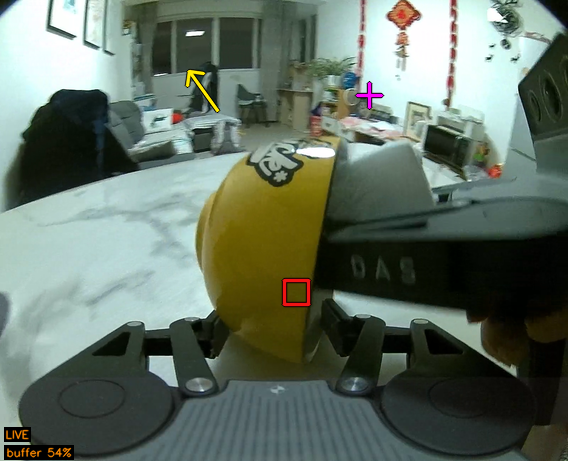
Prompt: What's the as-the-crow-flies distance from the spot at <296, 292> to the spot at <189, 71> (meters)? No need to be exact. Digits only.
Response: 5.0

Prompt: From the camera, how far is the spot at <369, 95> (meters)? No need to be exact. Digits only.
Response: 2.8

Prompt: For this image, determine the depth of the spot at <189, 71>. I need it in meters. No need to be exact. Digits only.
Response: 3.7

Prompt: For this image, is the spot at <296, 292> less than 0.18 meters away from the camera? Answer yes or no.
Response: yes

